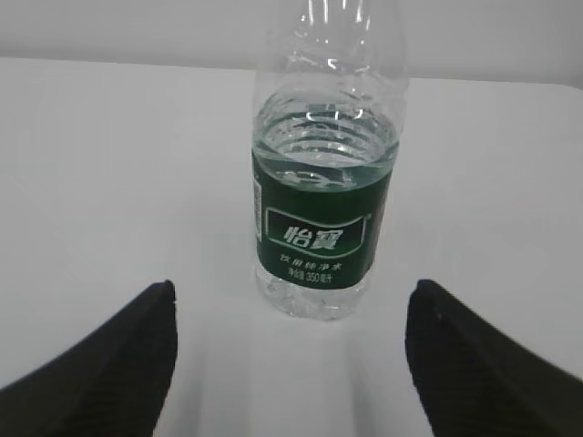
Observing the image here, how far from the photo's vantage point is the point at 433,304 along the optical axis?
101mm

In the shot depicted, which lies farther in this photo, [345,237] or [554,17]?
[554,17]

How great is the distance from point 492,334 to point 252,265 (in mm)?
167

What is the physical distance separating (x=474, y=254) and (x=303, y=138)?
0.153 m

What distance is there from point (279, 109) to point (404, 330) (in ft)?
0.414

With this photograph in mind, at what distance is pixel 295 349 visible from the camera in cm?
20.7

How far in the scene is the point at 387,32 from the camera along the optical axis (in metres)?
0.442

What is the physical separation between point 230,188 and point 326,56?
8.86 inches

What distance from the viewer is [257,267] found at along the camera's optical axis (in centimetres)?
21.9

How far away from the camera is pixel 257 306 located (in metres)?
0.224

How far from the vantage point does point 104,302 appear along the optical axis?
0.719 feet

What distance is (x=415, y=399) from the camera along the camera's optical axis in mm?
191

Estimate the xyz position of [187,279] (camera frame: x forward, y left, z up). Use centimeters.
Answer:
(23.4, 5.5, -4.0)

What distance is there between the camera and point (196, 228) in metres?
0.263

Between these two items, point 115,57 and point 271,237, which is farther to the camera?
point 115,57

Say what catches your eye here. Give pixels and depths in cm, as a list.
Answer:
- bottle (327, 201): 16.8 cm

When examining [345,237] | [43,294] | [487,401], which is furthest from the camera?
[43,294]

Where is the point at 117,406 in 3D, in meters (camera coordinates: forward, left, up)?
(0.083, 0.032, -0.038)
